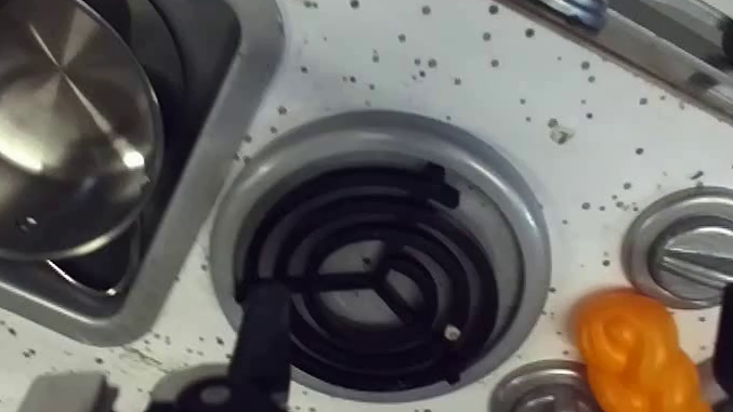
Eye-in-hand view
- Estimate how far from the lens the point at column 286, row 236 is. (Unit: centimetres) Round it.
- 31 cm
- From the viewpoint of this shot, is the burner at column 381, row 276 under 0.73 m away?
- yes
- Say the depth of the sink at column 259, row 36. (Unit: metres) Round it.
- 0.27 m
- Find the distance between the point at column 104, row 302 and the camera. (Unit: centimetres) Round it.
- 35 cm
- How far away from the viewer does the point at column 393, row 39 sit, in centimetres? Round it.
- 28 cm
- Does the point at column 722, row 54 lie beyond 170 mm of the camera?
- yes
